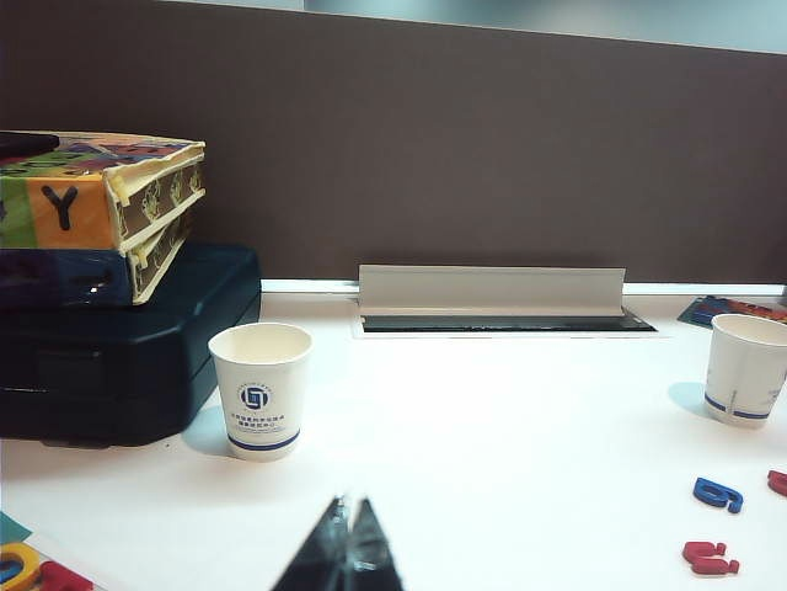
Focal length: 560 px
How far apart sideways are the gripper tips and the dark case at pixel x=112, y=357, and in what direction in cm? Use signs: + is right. -20.0
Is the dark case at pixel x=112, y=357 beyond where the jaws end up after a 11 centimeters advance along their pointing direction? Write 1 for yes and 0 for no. 1
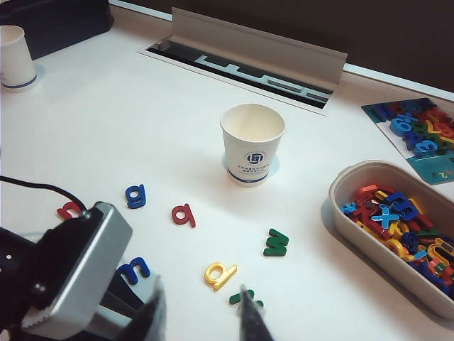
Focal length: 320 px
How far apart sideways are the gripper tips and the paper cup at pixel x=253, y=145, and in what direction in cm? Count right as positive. 2.8
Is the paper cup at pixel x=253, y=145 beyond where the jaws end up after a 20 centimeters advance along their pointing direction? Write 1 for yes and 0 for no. 1
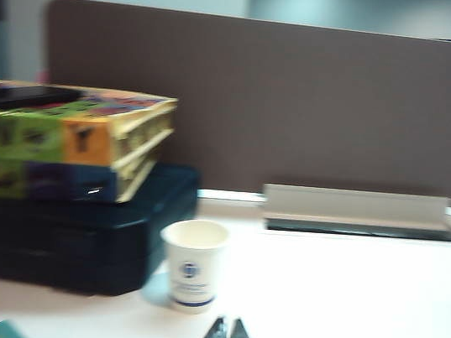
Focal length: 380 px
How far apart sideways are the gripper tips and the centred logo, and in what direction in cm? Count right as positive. -6.6
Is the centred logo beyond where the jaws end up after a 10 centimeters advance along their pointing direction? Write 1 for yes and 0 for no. 1
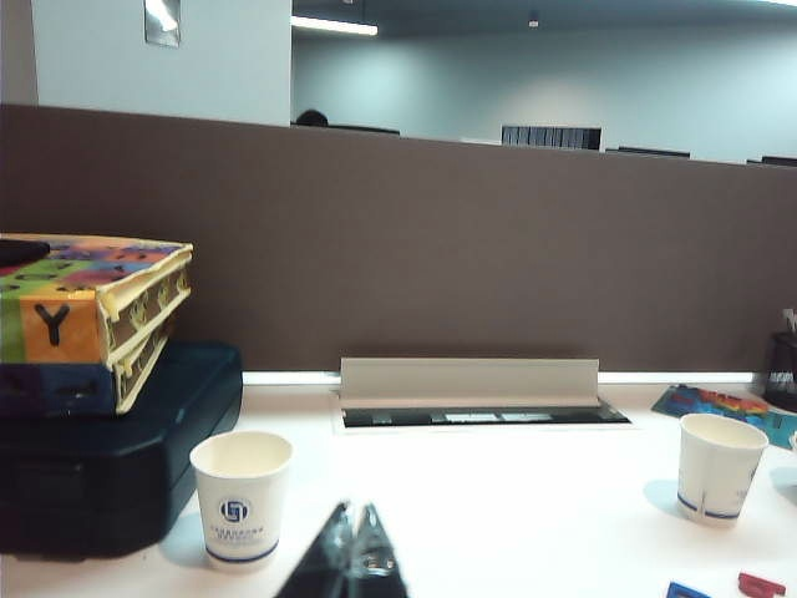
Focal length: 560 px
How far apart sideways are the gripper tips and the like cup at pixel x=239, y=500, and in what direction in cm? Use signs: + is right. -11.1
